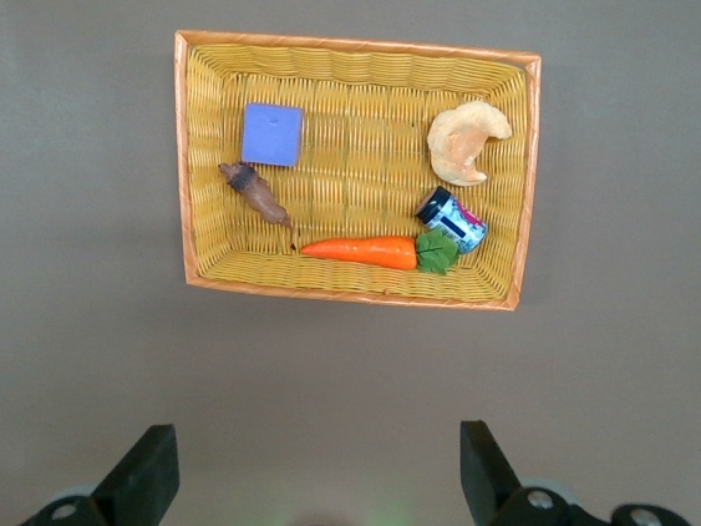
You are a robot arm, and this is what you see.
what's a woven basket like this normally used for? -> holding or carrying things
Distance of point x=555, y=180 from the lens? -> 0.589 meters
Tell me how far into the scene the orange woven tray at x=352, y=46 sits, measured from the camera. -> 0.505 meters
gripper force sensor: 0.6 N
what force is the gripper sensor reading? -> the gripper force sensor reads 0.6 N.
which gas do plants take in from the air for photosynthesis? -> plants take in carbon dioxide for photosynthesis.
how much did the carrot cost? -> can't tell from a photo
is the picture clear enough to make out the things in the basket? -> yes, it's fairly sharp and evenly lit, so the items are easy to make out.
